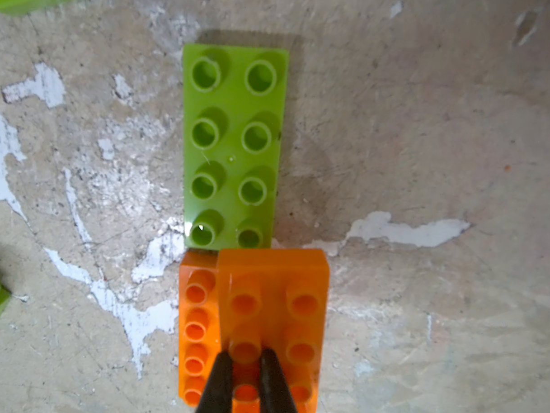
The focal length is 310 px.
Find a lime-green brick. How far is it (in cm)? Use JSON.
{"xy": [233, 77], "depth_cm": 9.1}
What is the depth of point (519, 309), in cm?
11.9
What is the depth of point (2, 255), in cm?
13.2
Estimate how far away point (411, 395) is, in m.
0.14
